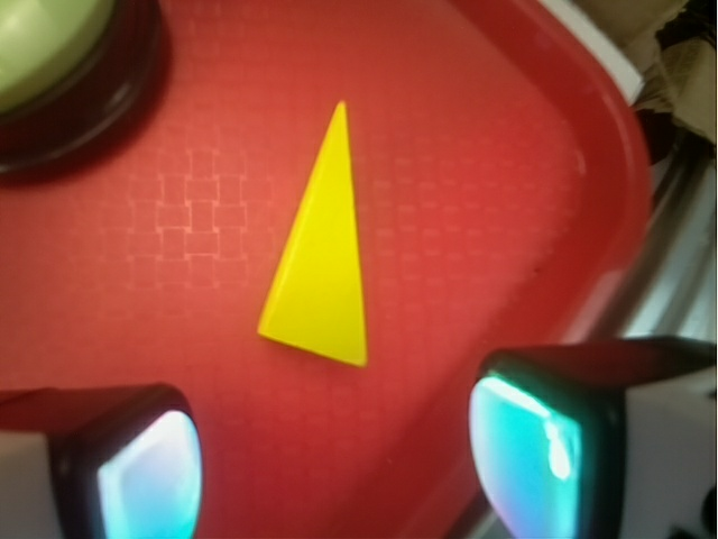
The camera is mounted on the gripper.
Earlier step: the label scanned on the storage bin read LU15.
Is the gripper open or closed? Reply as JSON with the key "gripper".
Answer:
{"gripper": "open"}
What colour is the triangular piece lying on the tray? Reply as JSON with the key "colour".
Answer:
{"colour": "yellow"}
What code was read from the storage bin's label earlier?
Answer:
The code was LU15.
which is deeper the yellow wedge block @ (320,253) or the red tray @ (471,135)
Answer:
the red tray
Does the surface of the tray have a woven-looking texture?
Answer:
Yes, the tray's surface has a woven-looking pattern.
